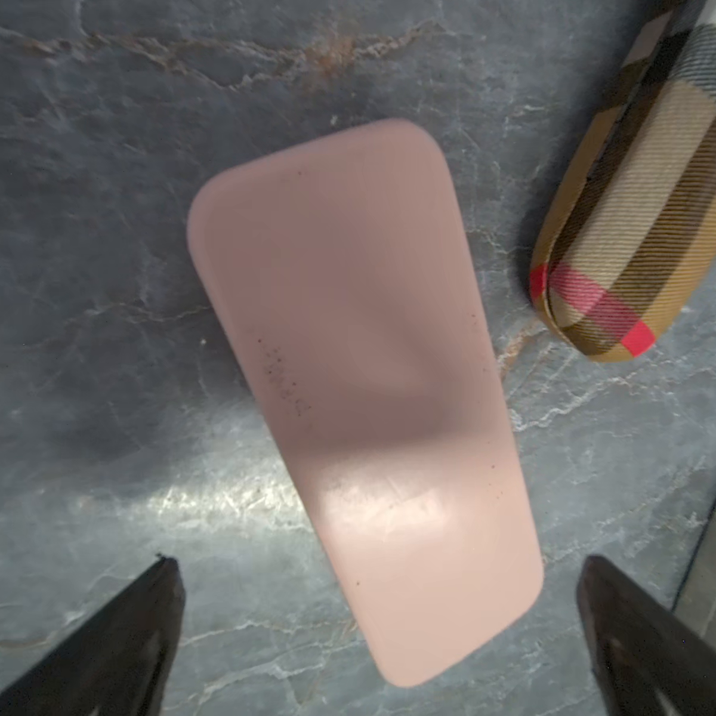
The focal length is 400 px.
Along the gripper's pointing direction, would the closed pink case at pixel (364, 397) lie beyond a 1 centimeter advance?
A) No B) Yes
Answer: B
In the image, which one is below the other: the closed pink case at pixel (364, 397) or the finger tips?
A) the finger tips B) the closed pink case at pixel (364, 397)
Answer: A
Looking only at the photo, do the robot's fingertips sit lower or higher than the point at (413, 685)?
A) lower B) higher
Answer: B
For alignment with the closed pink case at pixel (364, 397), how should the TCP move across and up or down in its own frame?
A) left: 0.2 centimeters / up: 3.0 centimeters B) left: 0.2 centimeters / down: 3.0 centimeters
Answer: A
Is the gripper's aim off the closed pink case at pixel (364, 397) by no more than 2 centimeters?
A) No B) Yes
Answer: A
